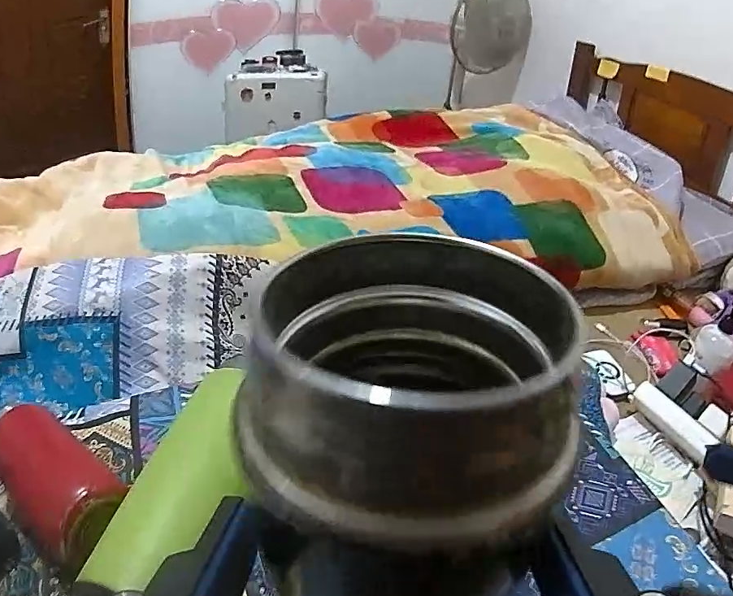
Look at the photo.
Question: Depth check: is the spot at pixel (274, 450) in front of the spot at pixel (402, 117) from the camera's point of view?
Answer: yes

Question: Answer this for the image: the spot at pixel (564, 454) closer to the camera than the spot at pixel (436, 163)?
Answer: yes

Question: Report the depth value at the spot at pixel (388, 40).
Answer: The z-distance from the camera to the spot at pixel (388, 40) is 202.2 cm.

Question: I'd like to know which is nearer the camera: the spot at pixel (275, 71) or the spot at pixel (19, 237).
Answer: Between the spot at pixel (275, 71) and the spot at pixel (19, 237), the one closer to the camera is the spot at pixel (19, 237).

